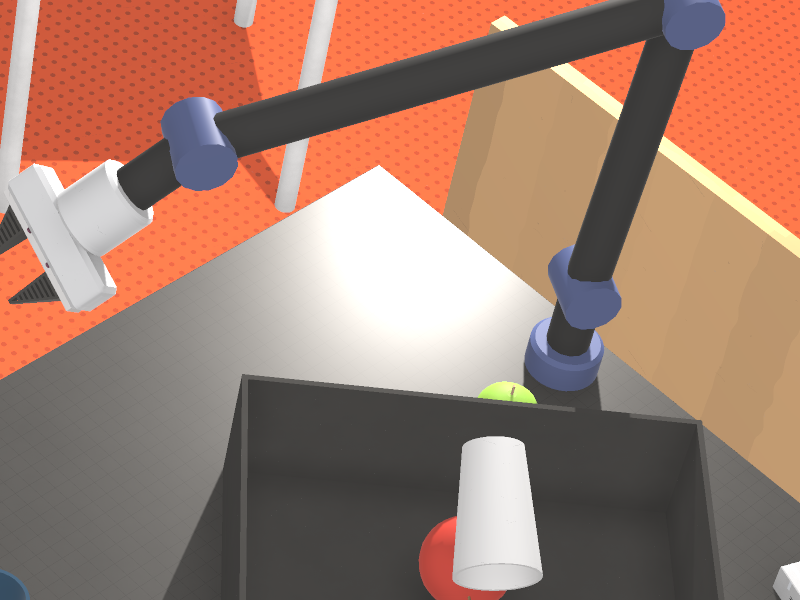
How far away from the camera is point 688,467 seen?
2783 millimetres

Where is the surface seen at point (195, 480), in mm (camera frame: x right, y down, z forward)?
(-177, 156, 2786)

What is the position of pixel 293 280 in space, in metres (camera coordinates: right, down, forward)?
(-0.099, -0.018, 2.981)

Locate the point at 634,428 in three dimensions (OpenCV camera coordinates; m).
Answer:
(0.202, 0.111, 2.772)

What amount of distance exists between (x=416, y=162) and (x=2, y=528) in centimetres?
182.7

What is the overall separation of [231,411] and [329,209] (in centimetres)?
28.9

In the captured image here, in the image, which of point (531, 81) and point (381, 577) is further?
point (531, 81)

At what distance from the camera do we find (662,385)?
318.4cm

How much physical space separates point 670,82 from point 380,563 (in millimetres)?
478

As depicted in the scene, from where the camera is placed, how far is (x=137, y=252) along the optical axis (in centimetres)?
424.0

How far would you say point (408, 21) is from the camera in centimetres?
467.3

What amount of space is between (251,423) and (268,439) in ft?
0.082

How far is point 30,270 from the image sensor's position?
418.3 centimetres

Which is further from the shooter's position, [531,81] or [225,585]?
[531,81]

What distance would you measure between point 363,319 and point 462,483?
1.132 feet

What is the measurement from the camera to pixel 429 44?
464.5 centimetres

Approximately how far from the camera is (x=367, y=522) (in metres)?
2.782

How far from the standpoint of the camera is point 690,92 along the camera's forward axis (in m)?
4.670

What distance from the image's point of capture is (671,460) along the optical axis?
110.33 inches

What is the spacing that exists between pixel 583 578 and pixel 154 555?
1.220 feet

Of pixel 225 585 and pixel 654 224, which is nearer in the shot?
pixel 225 585
